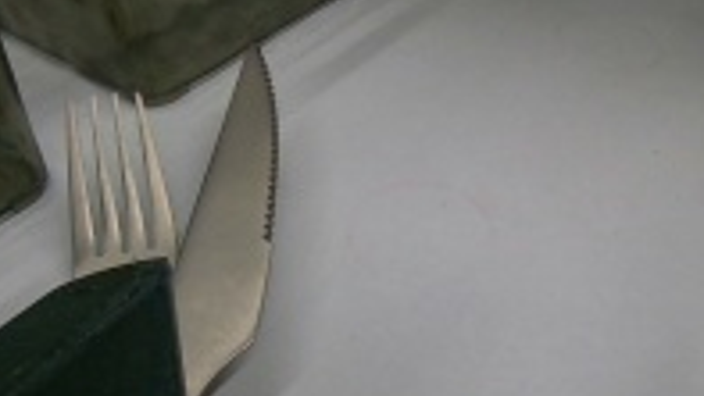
**Question:** Say whether the serrated steel knife at column 234, row 226 sits closer to the lens than the steel fork at column 116, row 183 does.
**Answer:** Yes

**Question:** Tell me how far it is between point column 87, row 369 and the serrated steel knife at column 234, row 226. Answer in centimeters.
**Answer:** 11.3 cm

**Question:** What is the depth value of point column 548, row 155 in centimeters?
**Answer:** 23.1 cm

